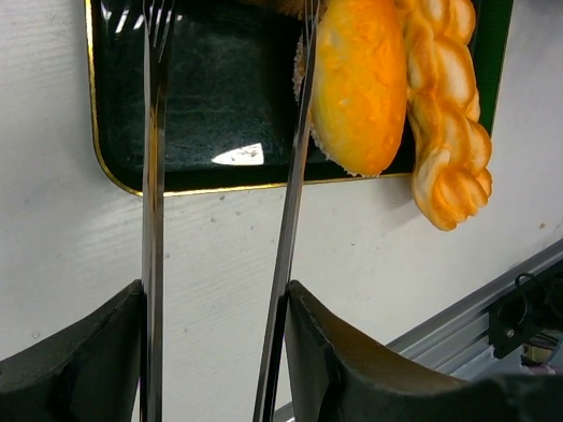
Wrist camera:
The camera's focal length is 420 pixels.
Query: Which direction, left or right, would a camera pan that heads away from the orange braided loaf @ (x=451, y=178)?
Result: left
Query: To widen the gap between the orange oval roll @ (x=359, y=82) and the orange braided loaf by moving only the orange braided loaf, should it be shoved left or right in the image?
Result: right
